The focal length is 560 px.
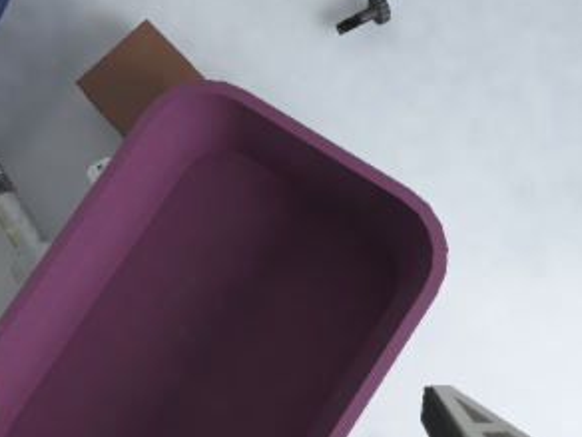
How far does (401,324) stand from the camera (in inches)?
10.37

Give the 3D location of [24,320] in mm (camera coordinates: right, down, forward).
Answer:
(-135, 51, 272)

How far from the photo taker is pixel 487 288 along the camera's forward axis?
0.355 meters

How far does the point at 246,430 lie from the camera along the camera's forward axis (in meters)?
0.330

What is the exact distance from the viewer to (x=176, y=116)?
0.995 ft

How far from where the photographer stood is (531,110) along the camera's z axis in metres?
0.382

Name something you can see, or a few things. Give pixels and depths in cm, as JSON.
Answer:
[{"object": "bin", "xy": [180, 376], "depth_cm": 33.7}, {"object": "block", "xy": [136, 76], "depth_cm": 35.2}]

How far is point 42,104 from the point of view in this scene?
38.1 centimetres

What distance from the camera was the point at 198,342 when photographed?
34.2cm

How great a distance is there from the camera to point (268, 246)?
35.7 cm

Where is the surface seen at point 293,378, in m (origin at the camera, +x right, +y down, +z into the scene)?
(0.002, 0.098, 0.338)
